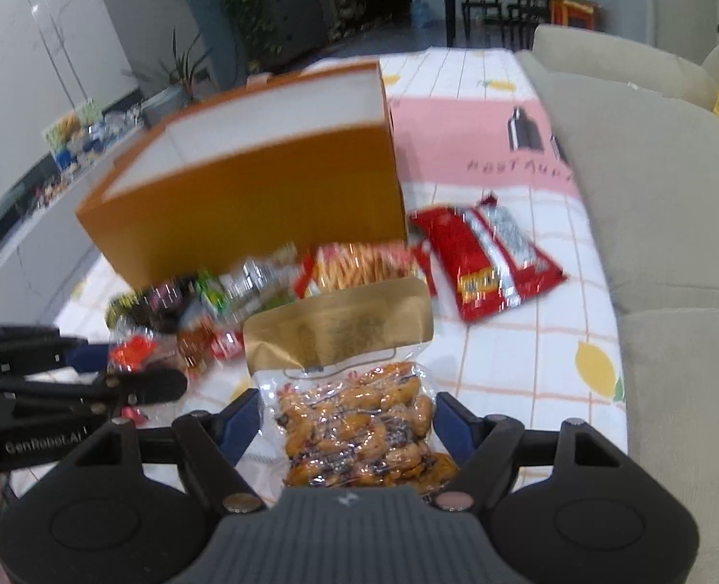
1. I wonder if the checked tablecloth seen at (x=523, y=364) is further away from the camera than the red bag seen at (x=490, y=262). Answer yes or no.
No.
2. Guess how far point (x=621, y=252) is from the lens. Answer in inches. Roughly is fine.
The depth is 11 inches.
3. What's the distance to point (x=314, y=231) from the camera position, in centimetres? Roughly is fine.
It's 28 centimetres away.
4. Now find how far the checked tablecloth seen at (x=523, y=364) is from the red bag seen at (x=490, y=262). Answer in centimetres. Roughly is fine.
About 8 centimetres apart.
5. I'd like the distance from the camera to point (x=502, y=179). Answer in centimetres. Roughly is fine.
The depth is 34 centimetres.
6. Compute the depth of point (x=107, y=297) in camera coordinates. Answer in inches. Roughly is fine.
About 14 inches from the camera.
